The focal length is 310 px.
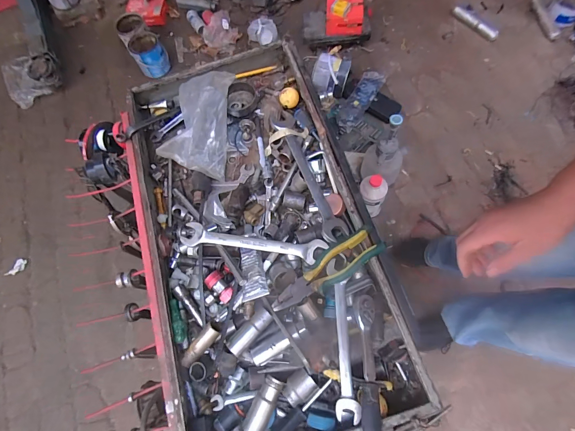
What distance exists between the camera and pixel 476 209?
1.197m

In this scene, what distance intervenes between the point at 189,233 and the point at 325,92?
108.0cm

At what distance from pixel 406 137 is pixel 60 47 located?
171.7 cm

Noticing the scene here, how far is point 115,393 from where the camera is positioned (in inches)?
42.80

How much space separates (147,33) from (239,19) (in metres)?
0.447

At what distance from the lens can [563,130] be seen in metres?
1.318

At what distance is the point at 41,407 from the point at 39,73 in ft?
4.455

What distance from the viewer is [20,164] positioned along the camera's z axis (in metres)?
1.395

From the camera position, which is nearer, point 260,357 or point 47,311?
point 260,357

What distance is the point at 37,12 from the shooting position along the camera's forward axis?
147.8 centimetres

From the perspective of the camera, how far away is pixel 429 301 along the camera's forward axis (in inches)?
47.47

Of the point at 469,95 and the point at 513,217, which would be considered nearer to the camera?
the point at 513,217

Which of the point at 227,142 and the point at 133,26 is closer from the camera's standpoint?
the point at 227,142

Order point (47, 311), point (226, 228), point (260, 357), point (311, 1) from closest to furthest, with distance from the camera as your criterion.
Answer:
1. point (260, 357)
2. point (226, 228)
3. point (47, 311)
4. point (311, 1)

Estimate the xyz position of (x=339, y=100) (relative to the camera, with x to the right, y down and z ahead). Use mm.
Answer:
(235, -519, 1383)

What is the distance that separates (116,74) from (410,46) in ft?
4.857

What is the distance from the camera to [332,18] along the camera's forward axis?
136.8 centimetres

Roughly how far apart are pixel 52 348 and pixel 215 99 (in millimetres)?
1159

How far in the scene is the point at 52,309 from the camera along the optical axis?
46.57 inches

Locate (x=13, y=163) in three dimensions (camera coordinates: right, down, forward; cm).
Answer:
(-125.5, -23.9, 140.4)

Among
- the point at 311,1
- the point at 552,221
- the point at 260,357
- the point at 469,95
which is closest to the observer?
the point at 552,221

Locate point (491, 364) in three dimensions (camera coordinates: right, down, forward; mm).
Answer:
(704, 514, 1058)

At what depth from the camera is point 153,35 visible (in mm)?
1463
